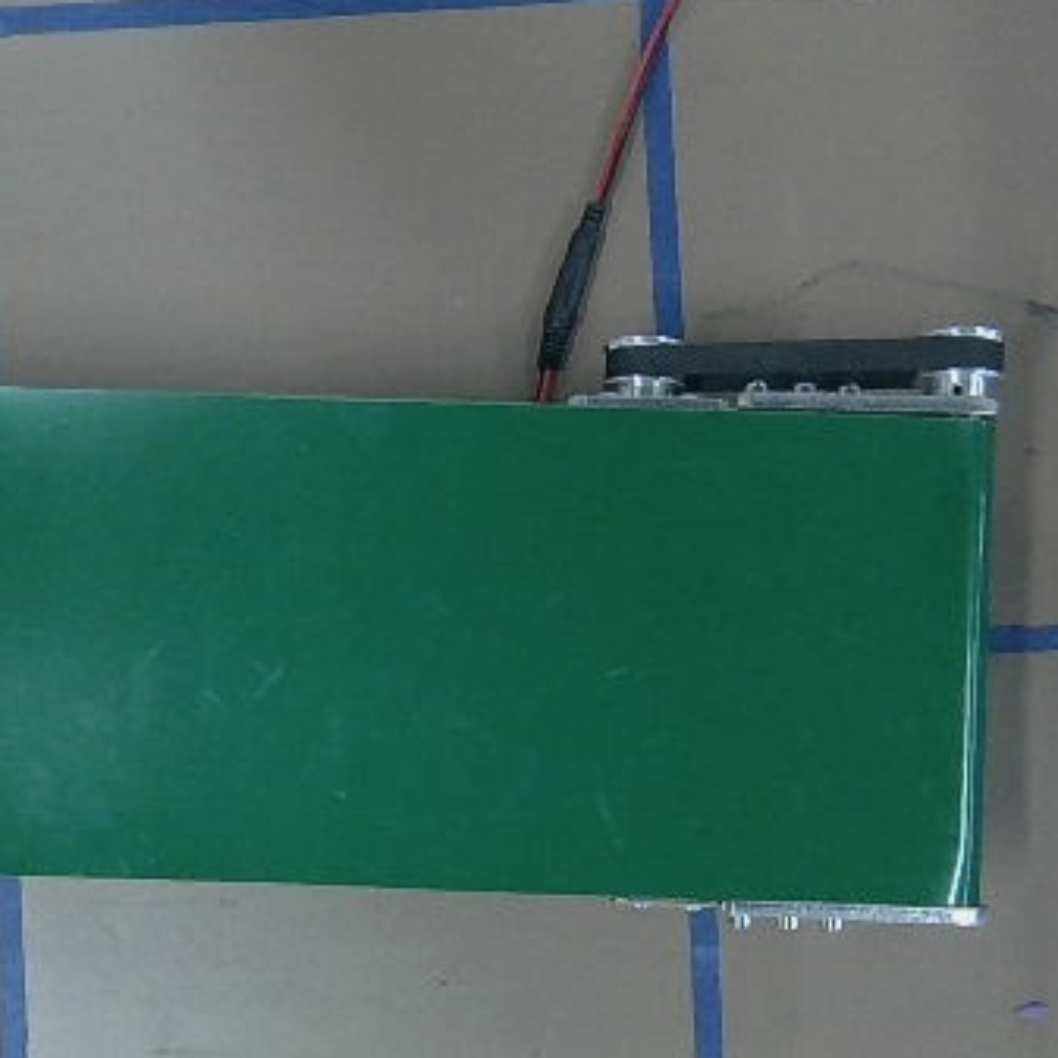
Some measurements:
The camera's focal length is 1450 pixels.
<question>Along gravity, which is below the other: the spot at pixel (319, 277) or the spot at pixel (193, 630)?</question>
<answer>the spot at pixel (319, 277)</answer>
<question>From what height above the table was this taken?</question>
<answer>0.514 meters</answer>
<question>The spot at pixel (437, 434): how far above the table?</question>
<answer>0.067 meters</answer>
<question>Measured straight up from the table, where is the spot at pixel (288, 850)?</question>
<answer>0.067 meters</answer>
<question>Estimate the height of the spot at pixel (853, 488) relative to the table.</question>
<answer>0.067 meters</answer>
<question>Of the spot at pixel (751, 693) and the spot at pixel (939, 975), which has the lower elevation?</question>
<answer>the spot at pixel (939, 975)</answer>
